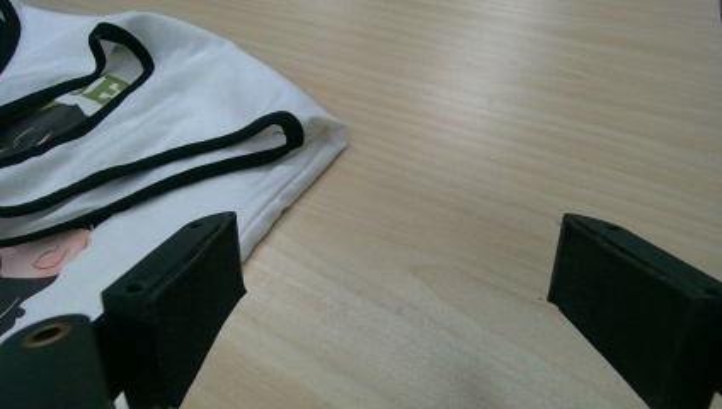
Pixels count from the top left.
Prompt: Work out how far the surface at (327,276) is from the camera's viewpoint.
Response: About 166 millimeters.

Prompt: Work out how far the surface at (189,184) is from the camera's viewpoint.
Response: About 198 millimeters.

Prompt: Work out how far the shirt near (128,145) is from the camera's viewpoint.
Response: About 214 millimeters.

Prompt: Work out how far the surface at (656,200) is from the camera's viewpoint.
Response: About 180 millimeters.

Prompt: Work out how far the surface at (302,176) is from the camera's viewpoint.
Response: About 199 millimeters.

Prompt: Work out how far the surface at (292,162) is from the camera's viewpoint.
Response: About 200 millimeters.

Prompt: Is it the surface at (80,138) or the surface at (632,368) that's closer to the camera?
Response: It's the surface at (632,368).

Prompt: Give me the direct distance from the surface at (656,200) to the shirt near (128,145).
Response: The distance is about 284 millimeters.

